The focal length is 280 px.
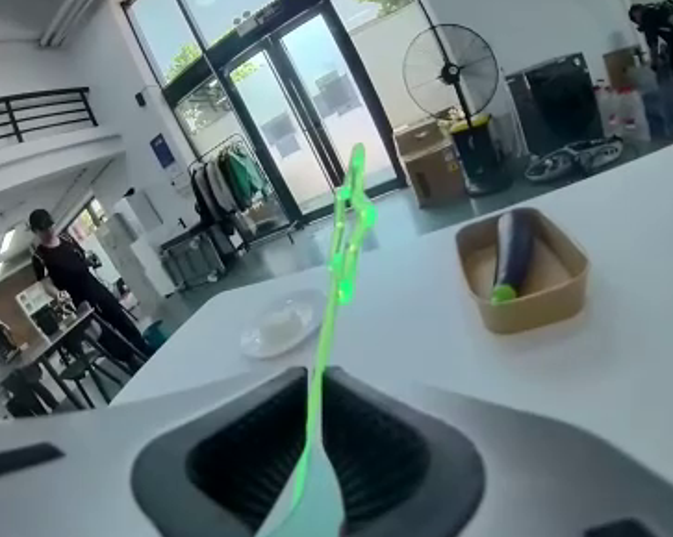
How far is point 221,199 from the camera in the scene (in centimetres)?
333.9

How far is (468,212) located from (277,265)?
2.143 m

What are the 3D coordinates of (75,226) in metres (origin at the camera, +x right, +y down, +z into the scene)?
(-6.308, -0.808, 5.087)

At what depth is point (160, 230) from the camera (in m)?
4.078

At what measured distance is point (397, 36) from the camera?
8.514 ft

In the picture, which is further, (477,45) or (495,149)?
(495,149)

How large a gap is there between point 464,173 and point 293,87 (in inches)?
92.19

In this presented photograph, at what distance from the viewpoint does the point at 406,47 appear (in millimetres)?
2649

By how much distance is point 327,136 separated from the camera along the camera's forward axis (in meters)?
3.363

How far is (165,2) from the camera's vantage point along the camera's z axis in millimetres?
2537

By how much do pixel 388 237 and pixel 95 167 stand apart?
5104 mm

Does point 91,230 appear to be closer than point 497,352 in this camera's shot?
No

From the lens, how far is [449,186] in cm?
257.8

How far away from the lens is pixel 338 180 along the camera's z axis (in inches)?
143.55

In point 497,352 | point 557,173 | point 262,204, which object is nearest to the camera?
point 497,352

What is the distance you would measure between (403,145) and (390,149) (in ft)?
1.623

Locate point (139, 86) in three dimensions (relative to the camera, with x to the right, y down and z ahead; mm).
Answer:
(-2877, -2618, 2971)

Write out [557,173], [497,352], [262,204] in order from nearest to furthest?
[497,352]
[557,173]
[262,204]

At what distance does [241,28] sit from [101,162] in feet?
10.180

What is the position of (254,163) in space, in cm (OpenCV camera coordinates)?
(-107.1, -137.2, 340.1)

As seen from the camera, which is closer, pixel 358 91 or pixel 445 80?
pixel 445 80

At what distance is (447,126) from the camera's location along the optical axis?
2802mm

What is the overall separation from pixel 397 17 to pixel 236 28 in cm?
207.8
